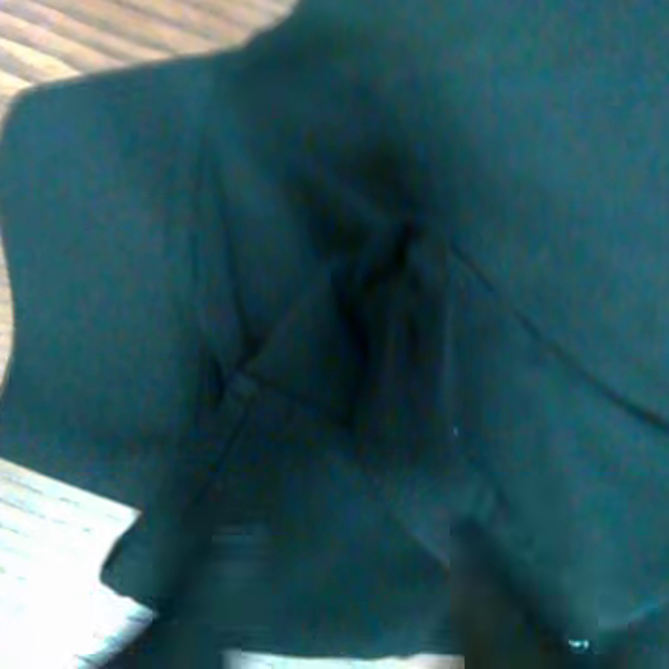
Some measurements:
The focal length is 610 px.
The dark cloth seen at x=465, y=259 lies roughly 5.9 inches from the fingertips.
